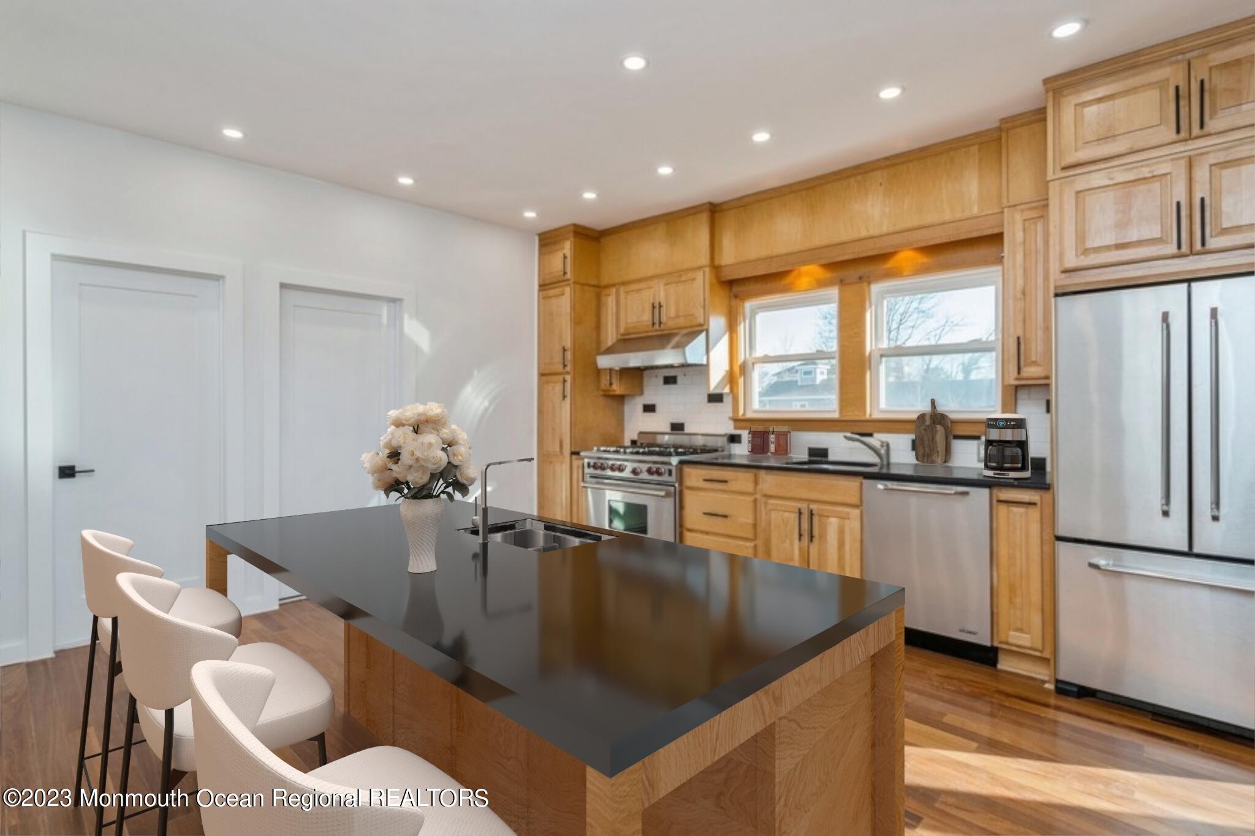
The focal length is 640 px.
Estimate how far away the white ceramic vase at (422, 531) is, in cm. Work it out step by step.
Edge pixels: (421, 499), (424, 573)
Actual size ~ 19.7 cm
Size in the image = sqrt((424 - 421)**2 + (573 - 499)**2) = 74 px
Distance from the camera = focal length * actual size / size in the image = 640 * 19.7 / 74 = 170.4 cm
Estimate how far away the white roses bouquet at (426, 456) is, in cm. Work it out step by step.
Edge pixels: (362, 457), (470, 456)
Actual size ~ 28.6 cm
Size in the image = sqrt((470 - 362)**2 + (457 - 456)**2) = 108 px
Distance from the camera = focal length * actual size / size in the image = 640 * 28.6 / 108 = 169.5 cm
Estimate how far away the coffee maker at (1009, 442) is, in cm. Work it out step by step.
Edge pixels: (1006, 413), (1006, 478)
Actual size ~ 32.9 cm
Size in the image = 478 - 413 = 65 px
Distance from the camera = focal length * actual size / size in the image = 640 * 32.9 / 65 = 323.9 cm
